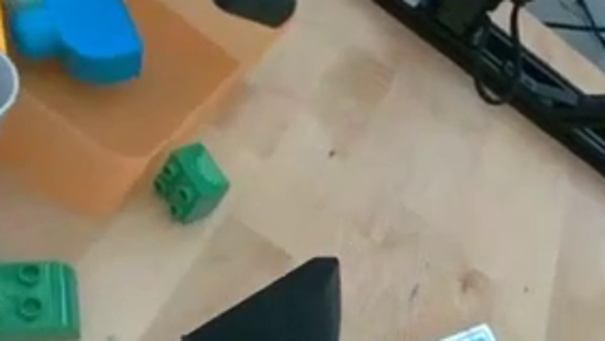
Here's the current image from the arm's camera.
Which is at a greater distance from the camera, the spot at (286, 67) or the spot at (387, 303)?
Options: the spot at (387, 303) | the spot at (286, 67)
the spot at (286, 67)
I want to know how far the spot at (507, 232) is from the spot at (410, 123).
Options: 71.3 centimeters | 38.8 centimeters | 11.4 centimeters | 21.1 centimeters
11.4 centimeters
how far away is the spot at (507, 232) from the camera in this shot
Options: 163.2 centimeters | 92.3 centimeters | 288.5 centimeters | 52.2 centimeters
52.2 centimeters
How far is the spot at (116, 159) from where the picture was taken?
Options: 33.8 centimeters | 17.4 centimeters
33.8 centimeters
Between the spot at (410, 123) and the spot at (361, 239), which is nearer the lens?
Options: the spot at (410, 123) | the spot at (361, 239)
the spot at (361, 239)
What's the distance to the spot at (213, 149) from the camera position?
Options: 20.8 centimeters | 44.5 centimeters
44.5 centimeters
